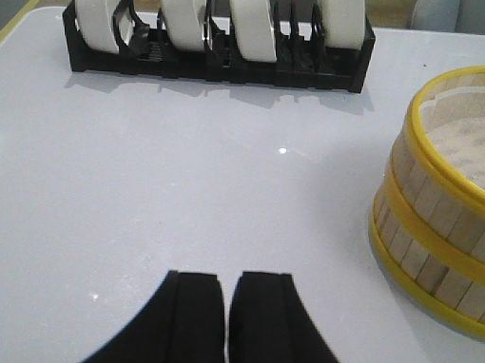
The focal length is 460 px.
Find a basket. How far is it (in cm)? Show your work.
Location: (452, 212)
Edge pixels: (450, 72), (450, 323)
Apparent size = 323 - 72 = 251 px
Real size ≈ 19.9 cm
Distance from the camera = focal length × real size / apparent size = 460 × 19.9 / 251 = 36.5 cm
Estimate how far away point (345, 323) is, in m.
0.382
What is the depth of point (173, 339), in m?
0.088
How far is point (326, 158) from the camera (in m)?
0.544
